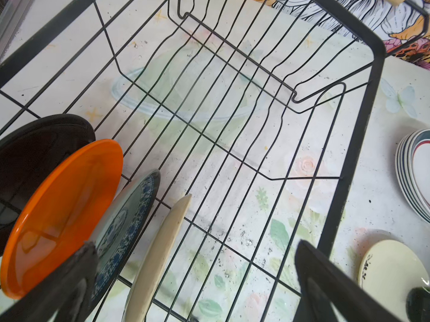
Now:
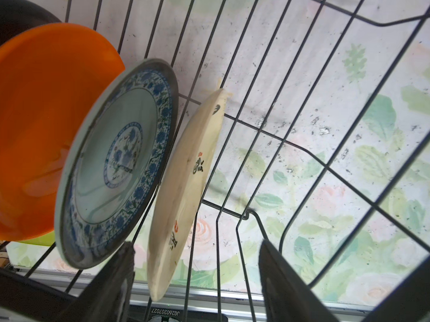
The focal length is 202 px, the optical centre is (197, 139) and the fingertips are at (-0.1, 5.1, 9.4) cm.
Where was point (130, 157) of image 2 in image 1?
[116, 234]
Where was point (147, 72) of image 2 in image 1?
[148, 177]
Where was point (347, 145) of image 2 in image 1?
[264, 256]
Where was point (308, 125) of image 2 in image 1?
[238, 237]
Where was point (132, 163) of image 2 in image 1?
[114, 238]
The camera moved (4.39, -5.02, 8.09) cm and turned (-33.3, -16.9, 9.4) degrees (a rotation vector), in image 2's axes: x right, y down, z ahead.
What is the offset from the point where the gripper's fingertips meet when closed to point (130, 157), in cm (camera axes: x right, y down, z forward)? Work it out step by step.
Match in image 1: (116, 234)
Lens distortion: small
Without the rotation = (116, 234) rotated by (33.3, 16.9, -9.4) degrees = (190, 114)
Disparity in x = 190 - 130 = 60 px
Pixels from centre = 190 - 197 = -7 px
Depth = (focal length * move right - pixels from centre * move ahead) / disparity = (202 * 4.39 - (-7) * 8.09) / 60 = (886.78 - (-56.63)) / 60 = 943.41 / 60 = 15.7 cm
Right of the camera = (x - centre x) * depth / focal length = (130 - 197) * 15.7 / 202 = -5.2 cm
Down from the camera = (y - centre y) * depth / focal length = (157 - 139) * 15.7 / 202 = 1.4 cm
Offset = (right, down, depth) - fingertips = (-5.2, 1.4, 15.7) - (-0.1, 5.1, 9.4) = (-5.1, -3.7, 6.3) cm
Between the fingers? no
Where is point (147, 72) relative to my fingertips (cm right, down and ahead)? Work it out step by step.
Match in image 1: (148, 177)
Lens distortion: small
Without the rotation = (148, 177) rotated by (33.3, 16.9, -9.4) degrees = (206, 58)
Disparity in x = 206 - 147 = 59 px
Pixels from centre = 206 - 197 = 9 px
Depth = (focal length * move right - pixels from centre * move ahead) / disparity = (202 * 4.39 - 9 * 8.09) / 59 = (886.78 - 72.81) / 59 = 813.97 / 59 = 13.8 cm
Right of the camera: about -3.4 cm
Down from the camera: about -4.3 cm
Offset = (right, down, depth) - fingertips = (-3.4, -4.3, 13.8) - (-0.1, 5.1, 9.4) = (-3.3, -9.4, 4.4) cm
Between the fingers? no
